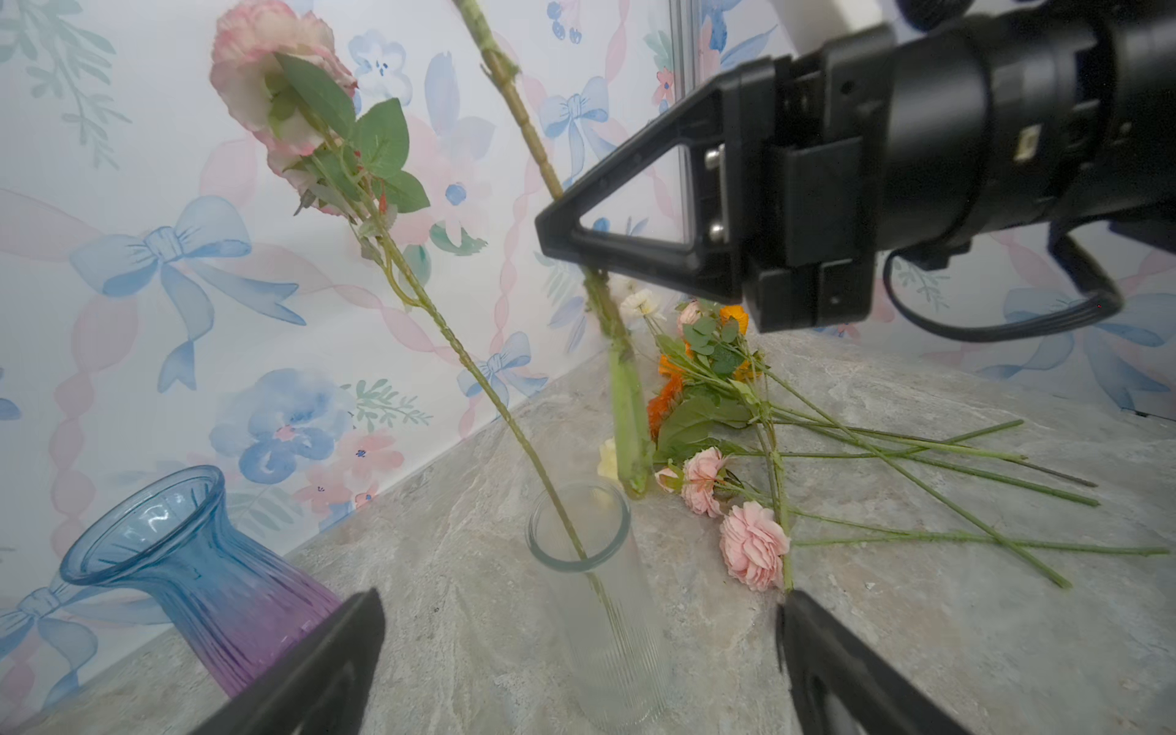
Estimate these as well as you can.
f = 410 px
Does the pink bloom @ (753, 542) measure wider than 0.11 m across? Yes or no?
no
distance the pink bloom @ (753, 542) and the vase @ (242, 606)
roughly 0.457 m
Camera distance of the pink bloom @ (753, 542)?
Maybe 0.382 m.
